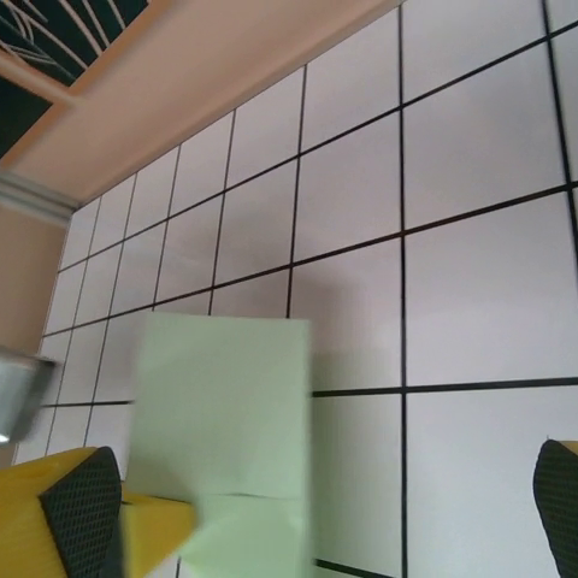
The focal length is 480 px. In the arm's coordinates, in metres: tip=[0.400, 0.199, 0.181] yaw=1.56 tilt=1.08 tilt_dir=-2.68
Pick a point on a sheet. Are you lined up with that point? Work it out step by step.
Sheet: at (226, 411)
Spot straight below the gripper: (574, 491)
Gap right in the picture ≈ -0.150 m
Gap up in the picture ≈ 0.045 m
Picture right, in the arm's axes = (cos(yaw), sin(yaw)) = (cos(1.56), sin(1.56)) = (0.011, 1.000)
Picture up, in the arm's axes = (-sin(yaw), cos(yaw)) = (-1.000, 0.011)
Move = gap right × picture right + gap up × picture up = -0.150 × (0.011, 1.000) + 0.045 × (-1.000, 0.011) = (-0.047, -0.150) m
Target = tip + move = (0.400, 0.199) + (-0.047, -0.150) = (0.353, 0.049) m
Distance to move = √((-0.047)² + (-0.150)²) = 0.157 m
Lined up (within 0.02 m)? 0.157 ≥ 0.02, so no
